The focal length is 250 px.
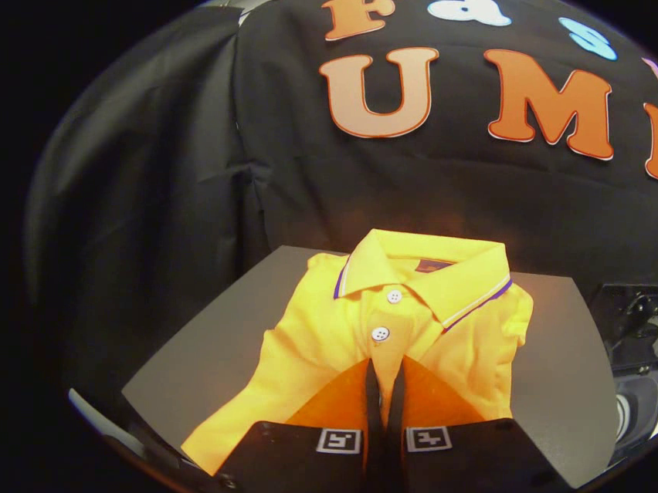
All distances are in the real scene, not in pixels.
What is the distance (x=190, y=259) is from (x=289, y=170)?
47.0 cm

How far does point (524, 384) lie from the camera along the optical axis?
131 mm

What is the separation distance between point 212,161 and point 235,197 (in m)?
0.167

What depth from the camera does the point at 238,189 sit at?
0.802 metres

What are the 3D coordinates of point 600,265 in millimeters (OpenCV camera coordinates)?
(810, 45, 430)

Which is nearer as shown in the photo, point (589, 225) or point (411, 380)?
point (411, 380)

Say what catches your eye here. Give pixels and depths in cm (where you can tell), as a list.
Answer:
- yellow polo shirt (348, 338): 18.5 cm
- grey board (194, 361): 21.8 cm
- dark machine (638, 338)

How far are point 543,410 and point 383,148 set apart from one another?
0.705 m

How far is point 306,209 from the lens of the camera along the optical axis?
2.866 feet

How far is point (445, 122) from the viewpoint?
0.516m

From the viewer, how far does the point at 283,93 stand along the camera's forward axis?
26.05 inches

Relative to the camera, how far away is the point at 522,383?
133 mm

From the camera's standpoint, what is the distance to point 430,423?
0.066 m

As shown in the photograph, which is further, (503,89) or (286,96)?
(286,96)

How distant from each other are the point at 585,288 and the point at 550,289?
1.994ft

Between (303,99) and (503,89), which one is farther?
(303,99)

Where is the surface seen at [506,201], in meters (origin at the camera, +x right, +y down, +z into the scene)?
(0.451, -0.146, 0.533)

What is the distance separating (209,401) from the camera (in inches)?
6.73
